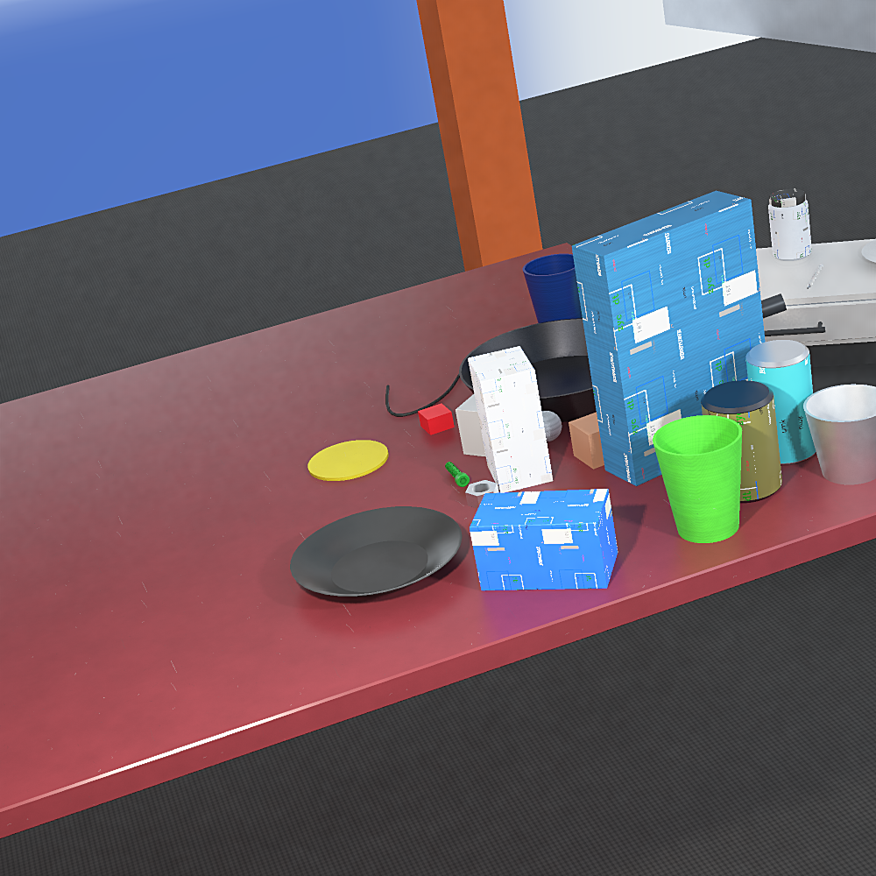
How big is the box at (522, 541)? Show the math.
Actual size: about 14.3 cm
Edge pixels: (472, 543), (615, 538)
Size in pixels = sqrt((615 - 472)^2 + (543 - 538)^2) = 143 px
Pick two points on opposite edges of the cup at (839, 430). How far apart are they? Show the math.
Actual size: about 10.7 cm
Edge pixels: (839, 385), (839, 483)
Size in pixels = 483 - 385 = 98 px
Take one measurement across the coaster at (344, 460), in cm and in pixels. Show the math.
Actual size: about 9.7 cm
Edge pixels: (308, 470), (387, 450)
Size in pixels = sqrt((387 - 308)^2 + (470 - 450)^2) = 81 px
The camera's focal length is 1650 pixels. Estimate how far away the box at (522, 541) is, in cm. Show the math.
Distance = focal length * actual size / size in pixels = 1650 * 14.3 / 143 = 165.0 cm
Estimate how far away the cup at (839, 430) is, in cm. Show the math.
Distance = focal length * actual size / size in pixels = 1650 * 10.7 / 98 = 180.2 cm
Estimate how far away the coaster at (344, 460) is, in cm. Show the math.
Distance = focal length * actual size / size in pixels = 1650 * 9.7 / 81 = 197.6 cm
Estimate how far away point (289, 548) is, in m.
1.797
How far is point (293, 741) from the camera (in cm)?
279.8
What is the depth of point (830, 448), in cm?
168.9
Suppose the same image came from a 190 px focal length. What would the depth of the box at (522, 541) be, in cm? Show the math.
Distance = focal length * actual size / size in pixels = 190 * 14.3 / 143 = 19.0 cm
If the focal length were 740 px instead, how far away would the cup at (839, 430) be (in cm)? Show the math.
Distance = focal length * actual size / size in pixels = 740 * 10.7 / 98 = 80.8 cm
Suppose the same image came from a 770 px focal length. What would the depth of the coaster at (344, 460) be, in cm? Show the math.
Distance = focal length * actual size / size in pixels = 770 * 9.7 / 81 = 92.2 cm
